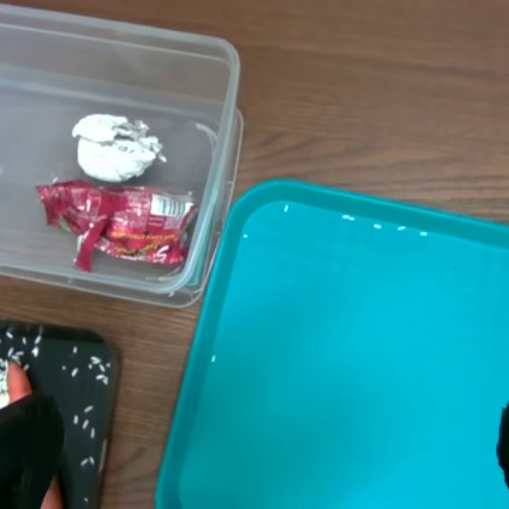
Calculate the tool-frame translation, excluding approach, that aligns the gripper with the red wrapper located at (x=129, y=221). 129 millimeters to the left and 73 millimeters down
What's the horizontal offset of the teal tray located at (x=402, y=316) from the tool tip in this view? 100 millimeters to the right
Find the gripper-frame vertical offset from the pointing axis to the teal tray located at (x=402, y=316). 140 millimeters down
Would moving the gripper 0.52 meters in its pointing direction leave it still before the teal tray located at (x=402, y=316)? no
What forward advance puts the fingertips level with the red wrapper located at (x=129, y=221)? about 291 millimeters
